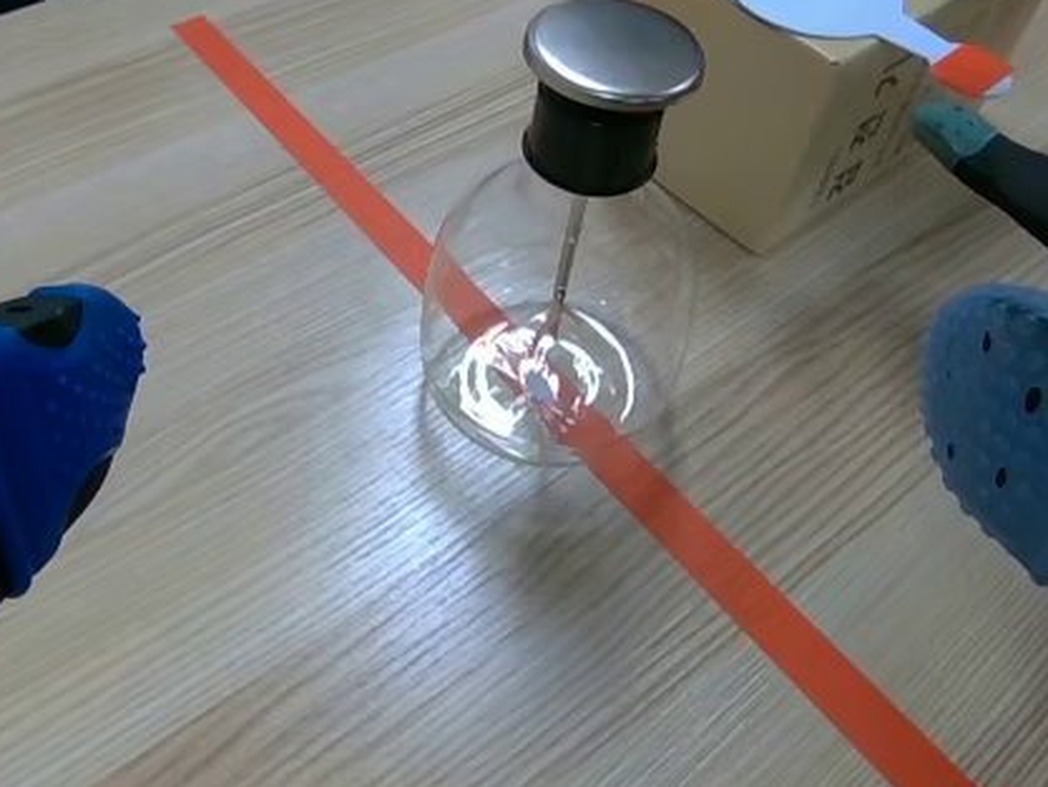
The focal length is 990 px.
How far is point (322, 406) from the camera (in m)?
0.369
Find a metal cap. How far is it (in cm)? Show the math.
Location: (616, 54)
Opposite edges: (525, 46), (705, 61)
Apparent size = √((705 − 525)² + (61 − 46)²) = 181 px
Actual size ≈ 4.9 cm
Depth = focal length × actual size / apparent size = 990 × 4.9 / 181 = 26.8 cm
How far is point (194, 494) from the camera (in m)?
0.343
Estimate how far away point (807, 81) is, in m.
0.366
